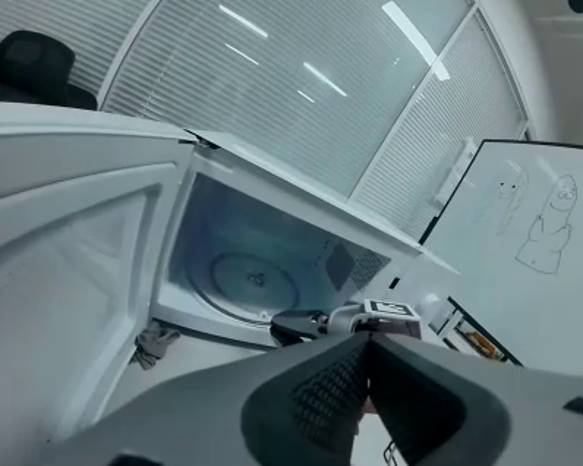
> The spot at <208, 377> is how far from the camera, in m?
0.071 metres
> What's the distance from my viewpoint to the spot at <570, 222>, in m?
0.375 metres
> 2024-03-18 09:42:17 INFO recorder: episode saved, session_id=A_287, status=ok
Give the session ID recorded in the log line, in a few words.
A_287
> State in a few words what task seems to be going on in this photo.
loading or unloading a microwave
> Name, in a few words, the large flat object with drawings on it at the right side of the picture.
a whiteboard
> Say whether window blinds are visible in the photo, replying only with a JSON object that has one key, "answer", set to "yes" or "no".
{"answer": "yes"}
